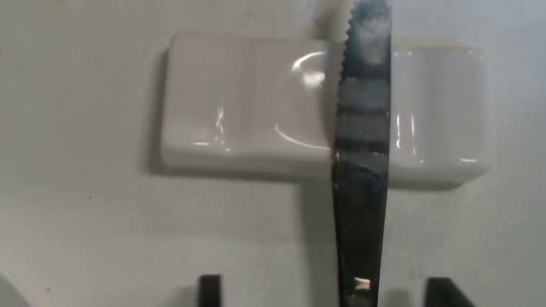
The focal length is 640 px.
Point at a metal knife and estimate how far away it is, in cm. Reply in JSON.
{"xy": [362, 116], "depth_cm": 19.7}
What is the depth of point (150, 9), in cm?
22.4
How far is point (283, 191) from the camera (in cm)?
21.7
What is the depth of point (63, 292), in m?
0.211
